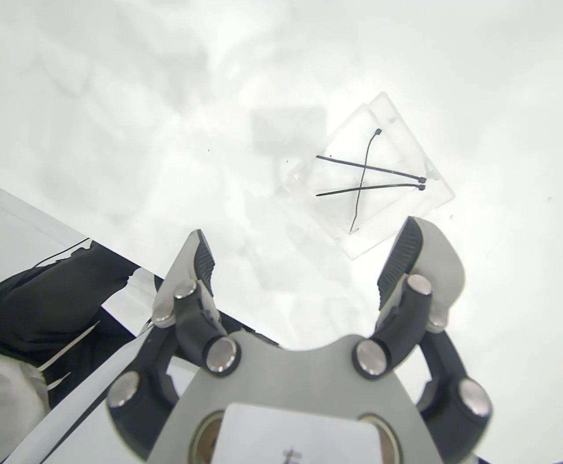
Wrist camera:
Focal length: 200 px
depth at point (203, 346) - 6 cm
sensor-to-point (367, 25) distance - 14 cm
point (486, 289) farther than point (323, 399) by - 16 cm
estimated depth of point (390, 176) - 18 cm
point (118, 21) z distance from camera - 16 cm
